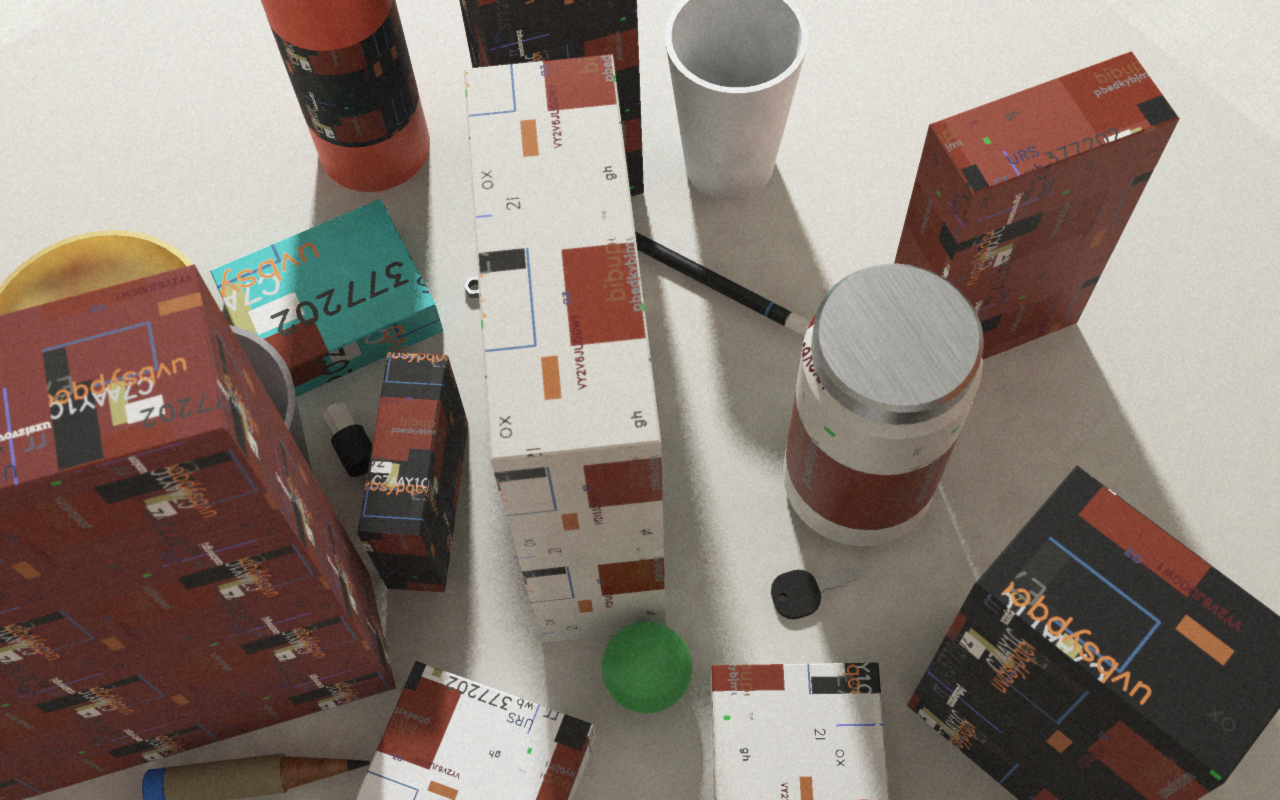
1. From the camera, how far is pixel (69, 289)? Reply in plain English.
Roughly 0.748 metres.
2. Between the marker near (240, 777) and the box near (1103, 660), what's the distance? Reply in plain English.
Looks like 0.362 metres.
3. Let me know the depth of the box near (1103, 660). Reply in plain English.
Looks like 0.492 metres.
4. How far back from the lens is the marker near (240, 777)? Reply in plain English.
0.631 metres.
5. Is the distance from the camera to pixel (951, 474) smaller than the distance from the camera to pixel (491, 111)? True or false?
False
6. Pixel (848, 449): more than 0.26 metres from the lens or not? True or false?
True
